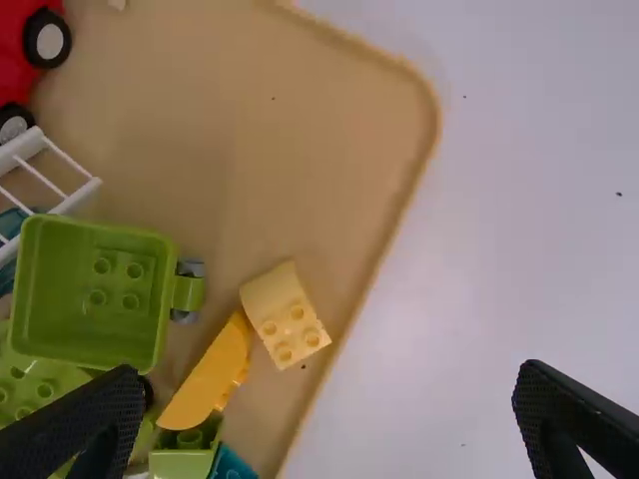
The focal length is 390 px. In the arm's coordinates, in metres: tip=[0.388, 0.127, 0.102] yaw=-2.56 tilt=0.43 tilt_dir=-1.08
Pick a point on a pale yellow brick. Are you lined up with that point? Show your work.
Pale yellow brick: pixel (285, 314)
Going straight down, the gripper lands at: (319, 297)
Gap right in the image ~ -0.019 m
Gap up in the image ~ -0.005 m
Image right, in the arm's axes = (cos(yaw), sin(yaw)) = (cos(-2.56), sin(-2.56)) = (-0.836, -0.549)
Image up, in the arm's axes = (-sin(yaw), cos(yaw)) = (0.549, -0.836)
Move = gap right * image right + gap up * image up = -0.019 * (-0.836, -0.549) + (-0.005) * (0.549, -0.836) = (0.013, 0.015) m
Target = tip + move = (0.388, 0.127) + (0.013, 0.015) = (0.401, 0.142) m
Length of the move = sqrt(0.013**2 + 0.015**2) = 0.01985 m
Lined up (within 0.02 m)? 0.01985 < 0.02, so yes
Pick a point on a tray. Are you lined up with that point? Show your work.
Tray: pixel (241, 131)
Going straight down, the gripper lands at: (319, 297)
Gap right in the image ~ -0.043 m
Gap up in the image ~ 0.093 m
Image right, in the arm's axes = (cos(yaw), sin(yaw)) = (cos(-2.56), sin(-2.56)) = (-0.836, -0.549)
Image up, in the arm's axes = (-sin(yaw), cos(yaw)) = (0.549, -0.836)
Move = gap right * image right + gap up * image up = -0.043 * (-0.836, -0.549) + 0.093 * (0.549, -0.836) = (0.087, -0.054) m
Target = tip + move = (0.388, 0.127) + (0.087, -0.054) = (0.475, 0.073) m
Length of the move = sqrt(0.087**2 + (-0.054)**2) = 0.102 m
Lined up (within 0.02 m)? 0.102 >= 0.02, so no
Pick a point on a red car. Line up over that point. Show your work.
Red car: pixel (20, 51)
Going straight down, the gripper lands at: (319, 297)
Gap right in the image ~ -0.142 m
Gap up in the image ~ 0.123 m
Image right, in the arm's axes = (cos(yaw), sin(yaw)) = (cos(-2.56), sin(-2.56)) = (-0.836, -0.549)
Image up, in the arm's axes = (-sin(yaw), cos(yaw)) = (0.549, -0.836)
Move = gap right * image right + gap up * image up = -0.142 * (-0.836, -0.549) + 0.123 * (0.549, -0.836) = (0.186, -0.025) m
Target = tip + move = (0.388, 0.127) + (0.186, -0.025) = (0.574, 0.102) m
Length of the move = sqrt(0.186**2 + (-0.025)**2) = 0.188 m
Lined up already (within 0.02 m)? 0.188 >= 0.02, so no
